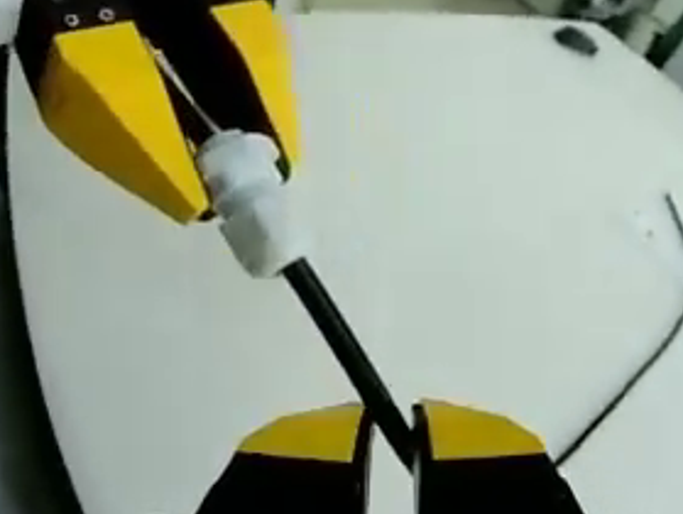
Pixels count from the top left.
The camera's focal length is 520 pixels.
* **camera proximity the surface at x=77, y=493 vs the gland @ x=246, y=201:** the gland @ x=246, y=201
* **camera proximity the surface at x=608, y=37 vs the surface at x=82, y=255:** the surface at x=82, y=255
* **camera proximity the surface at x=118, y=353 vs the surface at x=552, y=228:** the surface at x=118, y=353
